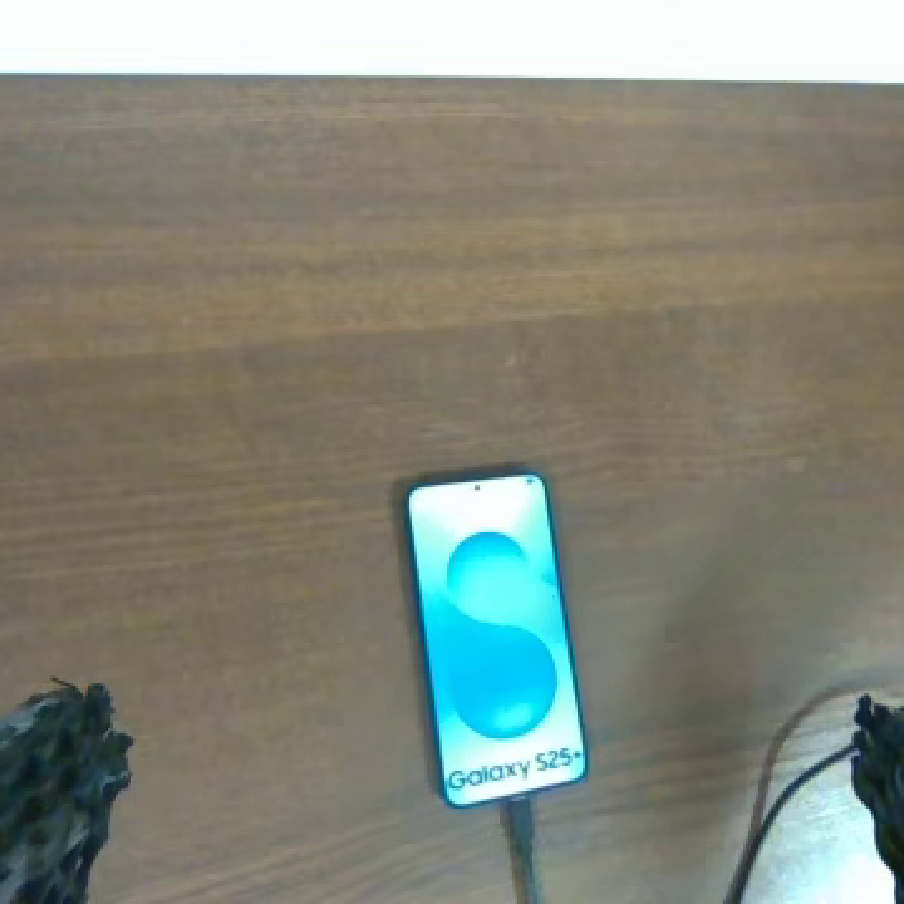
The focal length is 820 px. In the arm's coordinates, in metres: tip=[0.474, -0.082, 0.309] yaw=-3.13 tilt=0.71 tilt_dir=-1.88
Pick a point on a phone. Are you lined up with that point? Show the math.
Phone: at (500, 674)
Spot straight below the gripper: (332, 657)
Offset right in the image ≈ 0.082 m
Offset up in the image ≈ -0.008 m
Image right, in the arm's axes = (cos(yaw), sin(yaw)) = (cos(-3.13), sin(-3.13)) = (-1.000, -0.012)
Image up, in the arm's axes = (-sin(yaw), cos(yaw)) = (0.012, -1.000)
Move = offset right × image right + offset up × image up = 0.082 × (-1.000, -0.012) + (-0.008) × (0.012, -1.000) = (-0.082, 0.007) m
Goal = tip + move = (0.474, -0.082) + (-0.082, 0.007) = (0.392, -0.075) m
Length of the move = √((-0.082)² + 0.007²) = 0.082 m
Lined up (within 0.02 m)? 0.082 ≥ 0.02, so no
